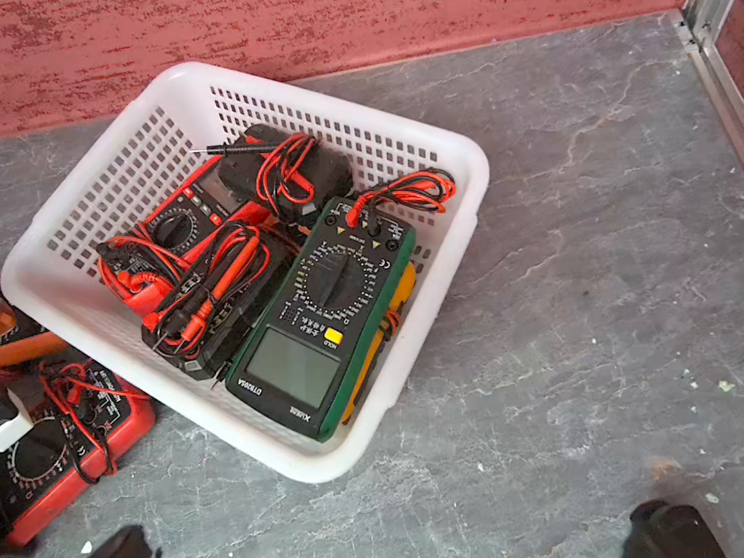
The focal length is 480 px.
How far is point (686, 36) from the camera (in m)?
0.551
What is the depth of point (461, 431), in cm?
38.7
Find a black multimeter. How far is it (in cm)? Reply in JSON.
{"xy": [303, 355], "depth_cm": 35.3}
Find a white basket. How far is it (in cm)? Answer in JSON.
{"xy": [198, 104], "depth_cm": 49.6}
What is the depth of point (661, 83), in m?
0.500
